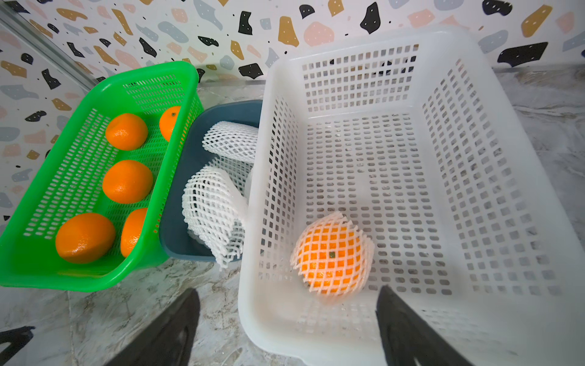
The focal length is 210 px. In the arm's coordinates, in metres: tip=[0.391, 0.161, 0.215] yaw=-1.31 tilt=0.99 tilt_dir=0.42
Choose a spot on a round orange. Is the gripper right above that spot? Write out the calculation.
Round orange: pixel (86, 235)
Spot straight below the gripper: (319, 301)
Error right in the image ≈ -0.363 m
Error up in the image ≈ 0.081 m
Image right, in the arm's axes = (cos(yaw), sin(yaw)) = (cos(-1.31), sin(-1.31)) = (0.258, -0.966)
Image up, in the arm's axes = (-sin(yaw), cos(yaw)) = (0.966, 0.258)
Move = error right × image right + error up × image up = -0.363 × (0.258, -0.966) + 0.081 × (0.966, 0.258) = (-0.015, 0.372) m
Target = tip + move = (0.391, 0.161) + (-0.015, 0.372) = (0.376, 0.533) m
Length of the move = √((-0.015)² + 0.372²) = 0.372 m
Lined up (within 0.02 m)? 0.372 ≥ 0.02, so no
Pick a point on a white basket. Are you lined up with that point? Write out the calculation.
White basket: pixel (399, 144)
Spot straight below the gripper: (319, 301)
Error right in the image ≈ 0.133 m
Error up in the image ≈ 0.203 m
Image right, in the arm's axes = (cos(yaw), sin(yaw)) = (cos(-1.31), sin(-1.31)) = (0.258, -0.966)
Image up, in the arm's axes = (-sin(yaw), cos(yaw)) = (0.966, 0.258)
Move = error right × image right + error up × image up = 0.133 × (0.258, -0.966) + 0.203 × (0.966, 0.258) = (0.230, -0.076) m
Target = tip + move = (0.391, 0.161) + (0.230, -0.076) = (0.621, 0.085) m
Length of the move = √(0.230² + (-0.076)²) = 0.242 m
Lined up (within 0.02 m)? 0.242 ≥ 0.02, so no
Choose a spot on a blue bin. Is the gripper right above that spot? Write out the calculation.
Blue bin: pixel (181, 247)
Spot straight below the gripper: (319, 301)
Error right in the image ≈ -0.195 m
Error up in the image ≈ 0.063 m
Image right, in the arm's axes = (cos(yaw), sin(yaw)) = (cos(-1.31), sin(-1.31)) = (0.258, -0.966)
Image up, in the arm's axes = (-sin(yaw), cos(yaw)) = (0.966, 0.258)
Move = error right × image right + error up × image up = -0.195 × (0.258, -0.966) + 0.063 × (0.966, 0.258) = (0.011, 0.205) m
Target = tip + move = (0.391, 0.161) + (0.011, 0.205) = (0.402, 0.366) m
Length of the move = √(0.011² + 0.205²) = 0.205 m
Lined up (within 0.02 m)? 0.205 ≥ 0.02, so no
